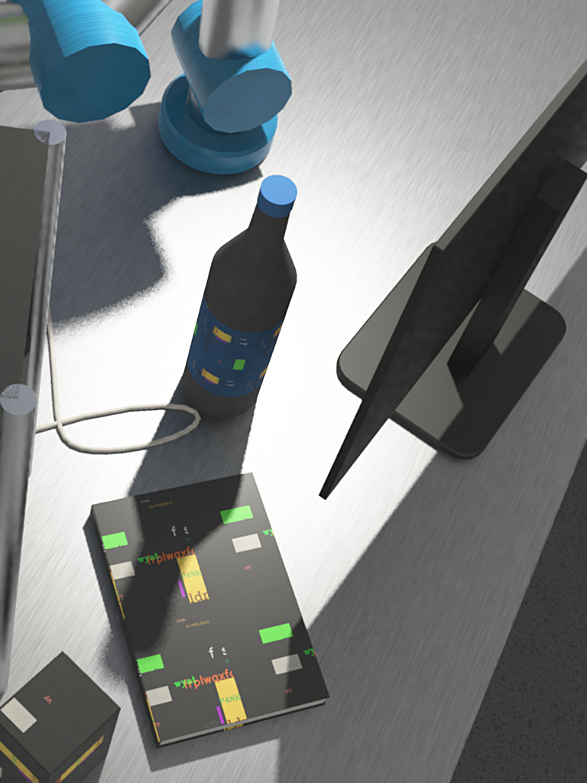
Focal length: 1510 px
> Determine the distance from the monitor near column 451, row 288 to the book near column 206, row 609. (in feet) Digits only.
1.2
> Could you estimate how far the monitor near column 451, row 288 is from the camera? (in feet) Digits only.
3.8
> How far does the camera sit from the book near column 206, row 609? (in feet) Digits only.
4.3
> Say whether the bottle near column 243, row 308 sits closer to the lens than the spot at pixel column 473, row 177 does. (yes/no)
Yes.
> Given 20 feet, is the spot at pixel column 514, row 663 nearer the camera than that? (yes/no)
Yes.
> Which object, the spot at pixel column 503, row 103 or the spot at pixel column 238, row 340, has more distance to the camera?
spot at pixel column 503, row 103
